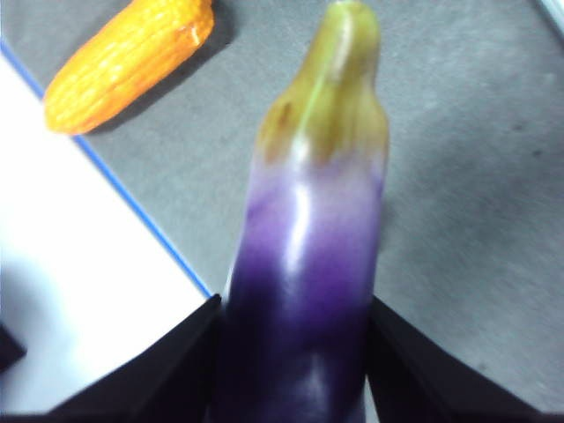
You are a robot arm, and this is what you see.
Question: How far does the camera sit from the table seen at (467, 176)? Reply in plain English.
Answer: The distance from the camera to the table seen at (467, 176) is 296 millimetres.

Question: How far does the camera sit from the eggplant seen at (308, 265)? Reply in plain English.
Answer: The distance from the camera to the eggplant seen at (308, 265) is 89 millimetres.

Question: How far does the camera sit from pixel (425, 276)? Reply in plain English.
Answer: The distance from the camera to pixel (425, 276) is 301 millimetres.

